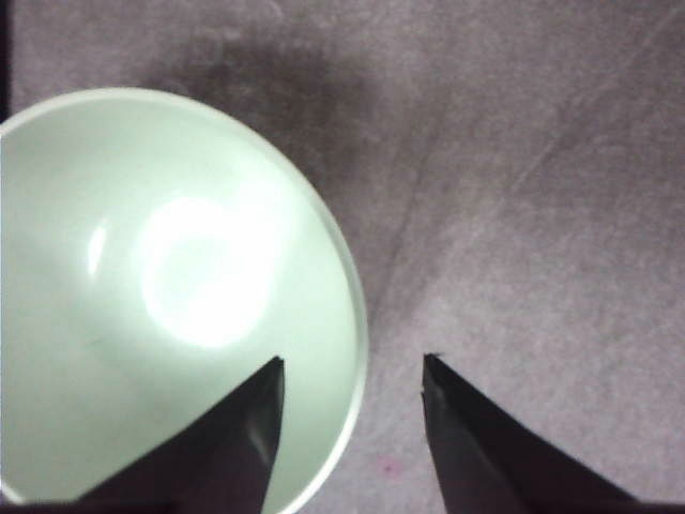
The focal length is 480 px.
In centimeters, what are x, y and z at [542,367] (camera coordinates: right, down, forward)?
(7.0, 4.1, 17.9)

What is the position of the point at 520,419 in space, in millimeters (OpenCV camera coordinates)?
(63, 61, 183)

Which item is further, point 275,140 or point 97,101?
point 275,140

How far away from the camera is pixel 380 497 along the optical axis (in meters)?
0.196

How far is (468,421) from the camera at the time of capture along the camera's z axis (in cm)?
9.0

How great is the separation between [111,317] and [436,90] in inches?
6.10

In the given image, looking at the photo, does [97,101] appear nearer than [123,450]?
Yes

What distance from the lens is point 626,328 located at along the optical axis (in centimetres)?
17.2

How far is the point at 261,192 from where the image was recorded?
0.173 metres

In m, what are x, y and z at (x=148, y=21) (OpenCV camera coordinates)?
(-0.074, -0.085, 0.178)

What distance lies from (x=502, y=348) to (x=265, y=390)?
0.106 meters

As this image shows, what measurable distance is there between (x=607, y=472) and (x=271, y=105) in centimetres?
18.4

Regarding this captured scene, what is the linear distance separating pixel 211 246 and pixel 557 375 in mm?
139

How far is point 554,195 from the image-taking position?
0.554 feet

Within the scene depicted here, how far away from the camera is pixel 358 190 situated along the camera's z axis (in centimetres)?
17.7

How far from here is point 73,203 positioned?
0.176 metres

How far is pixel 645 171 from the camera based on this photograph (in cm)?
16.4

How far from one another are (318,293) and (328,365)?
26 millimetres

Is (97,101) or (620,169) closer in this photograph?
(97,101)

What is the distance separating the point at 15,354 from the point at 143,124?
0.099 meters

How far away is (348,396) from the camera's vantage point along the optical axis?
0.449ft
